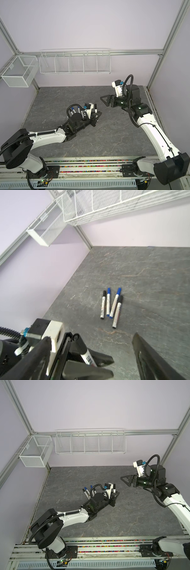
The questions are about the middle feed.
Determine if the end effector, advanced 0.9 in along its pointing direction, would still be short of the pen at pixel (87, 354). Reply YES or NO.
YES
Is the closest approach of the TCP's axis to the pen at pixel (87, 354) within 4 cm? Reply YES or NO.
NO
